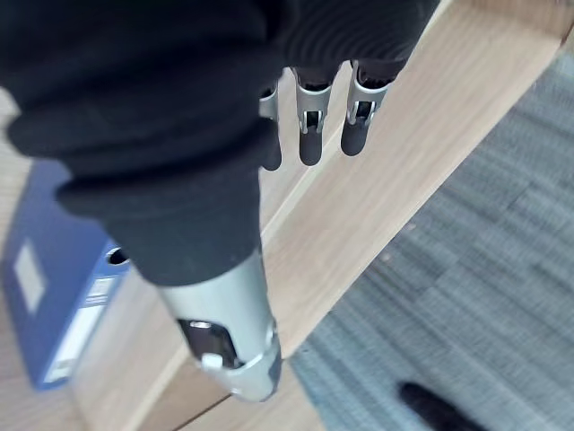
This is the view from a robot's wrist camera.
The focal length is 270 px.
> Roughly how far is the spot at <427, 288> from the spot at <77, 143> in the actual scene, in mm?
640
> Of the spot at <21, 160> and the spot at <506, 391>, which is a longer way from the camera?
spot at <506, 391>
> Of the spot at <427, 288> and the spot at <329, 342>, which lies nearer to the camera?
spot at <427, 288>
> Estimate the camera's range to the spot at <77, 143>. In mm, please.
43
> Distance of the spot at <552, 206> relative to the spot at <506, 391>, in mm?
340
